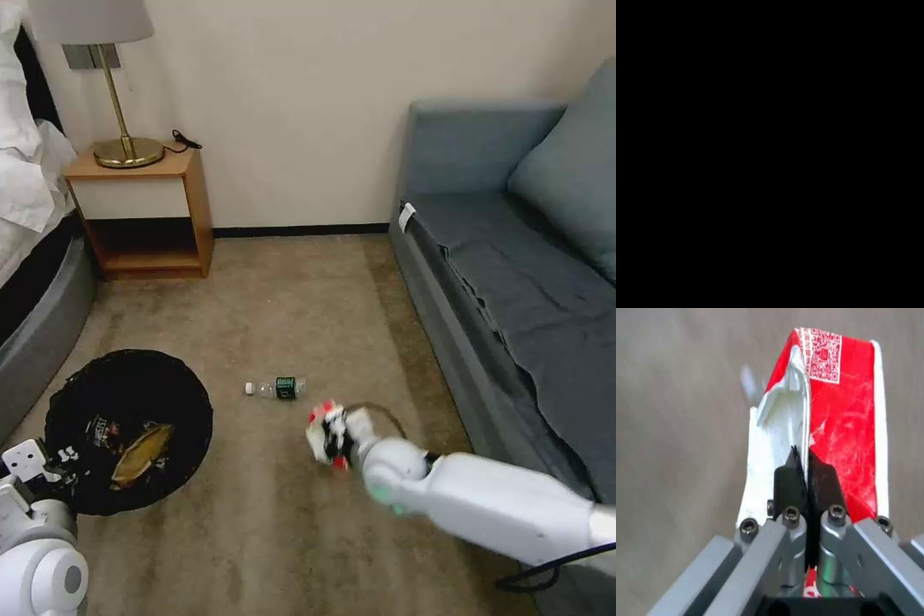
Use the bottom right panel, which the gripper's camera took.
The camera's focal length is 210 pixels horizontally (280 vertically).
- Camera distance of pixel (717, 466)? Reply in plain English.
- Roughly 39.7 centimeters from the viewpoint.
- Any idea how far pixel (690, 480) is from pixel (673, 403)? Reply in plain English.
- My estimate is 14.8 centimeters.
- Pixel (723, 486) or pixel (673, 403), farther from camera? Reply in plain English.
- Pixel (673, 403), by depth.
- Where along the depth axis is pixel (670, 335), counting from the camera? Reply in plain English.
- Somewhere near 52.7 centimeters.
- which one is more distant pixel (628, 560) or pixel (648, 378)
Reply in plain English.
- The farther one is pixel (648, 378).
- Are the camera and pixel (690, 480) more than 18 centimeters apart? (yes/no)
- Yes
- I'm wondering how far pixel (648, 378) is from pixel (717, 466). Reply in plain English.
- ~24.1 centimeters
